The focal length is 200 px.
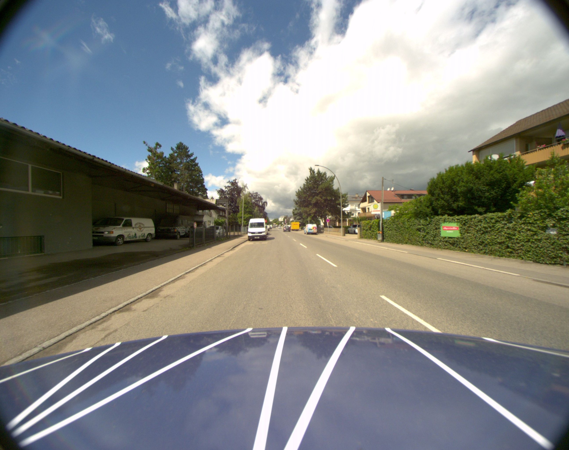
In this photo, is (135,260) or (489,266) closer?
(489,266)

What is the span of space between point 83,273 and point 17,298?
7.17ft

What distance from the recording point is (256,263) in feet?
30.3

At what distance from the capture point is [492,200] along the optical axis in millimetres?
9251

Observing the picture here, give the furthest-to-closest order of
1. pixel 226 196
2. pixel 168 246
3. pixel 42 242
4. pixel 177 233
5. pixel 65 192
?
pixel 226 196
pixel 177 233
pixel 168 246
pixel 65 192
pixel 42 242

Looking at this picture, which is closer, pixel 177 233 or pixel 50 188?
pixel 50 188

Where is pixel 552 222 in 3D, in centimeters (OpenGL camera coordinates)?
(910, 16, -681)

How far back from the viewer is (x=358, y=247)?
13944mm

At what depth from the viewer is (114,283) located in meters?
5.81

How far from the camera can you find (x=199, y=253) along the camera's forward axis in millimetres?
11942

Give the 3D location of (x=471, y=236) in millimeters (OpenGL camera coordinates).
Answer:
(8989, -446, -9672)

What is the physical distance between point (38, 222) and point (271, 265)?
10.5 meters

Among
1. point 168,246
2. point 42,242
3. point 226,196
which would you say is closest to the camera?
point 42,242

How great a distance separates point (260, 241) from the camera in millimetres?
22190

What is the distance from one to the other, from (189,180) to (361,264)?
5175cm

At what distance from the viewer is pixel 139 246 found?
1343 centimetres

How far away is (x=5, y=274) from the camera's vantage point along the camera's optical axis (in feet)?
19.9

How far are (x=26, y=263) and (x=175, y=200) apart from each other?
14043 millimetres

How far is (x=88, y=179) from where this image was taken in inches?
440

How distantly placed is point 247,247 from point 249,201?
101 feet

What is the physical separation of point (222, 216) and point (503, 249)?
54045 millimetres

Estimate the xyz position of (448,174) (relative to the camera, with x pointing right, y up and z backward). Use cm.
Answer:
(884, 287, -1086)

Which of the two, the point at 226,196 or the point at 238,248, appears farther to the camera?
the point at 226,196
